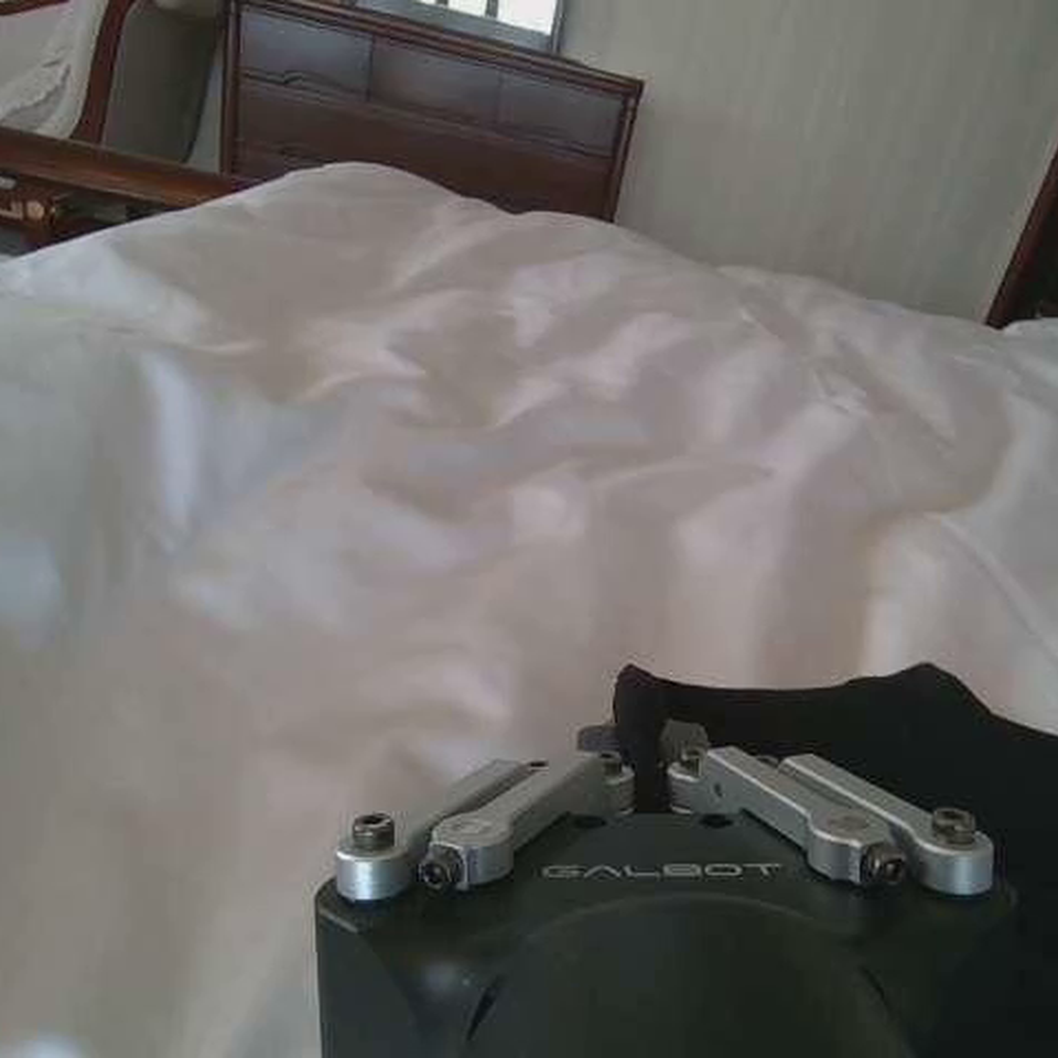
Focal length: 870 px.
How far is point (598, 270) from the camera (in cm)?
81.6
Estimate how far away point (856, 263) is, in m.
3.214
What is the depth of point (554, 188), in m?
2.558
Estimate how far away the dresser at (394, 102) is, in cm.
239.6
